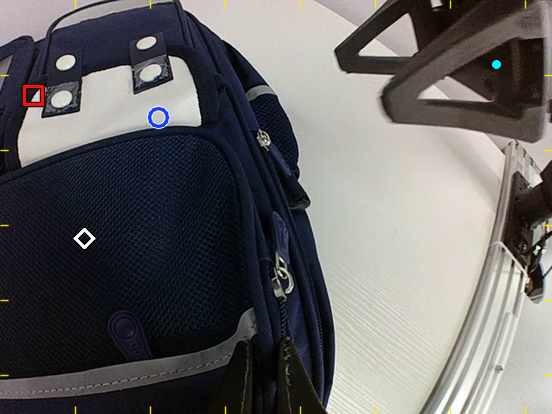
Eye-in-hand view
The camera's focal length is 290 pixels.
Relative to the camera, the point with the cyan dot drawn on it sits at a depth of 3.5 in.
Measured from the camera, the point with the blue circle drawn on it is 6.0 in away.
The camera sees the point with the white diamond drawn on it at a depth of 4.5 in.
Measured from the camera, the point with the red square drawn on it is 5.6 in away.
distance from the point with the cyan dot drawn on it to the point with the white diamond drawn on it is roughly 7.8 in
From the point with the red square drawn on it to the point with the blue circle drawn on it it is 3.9 in.
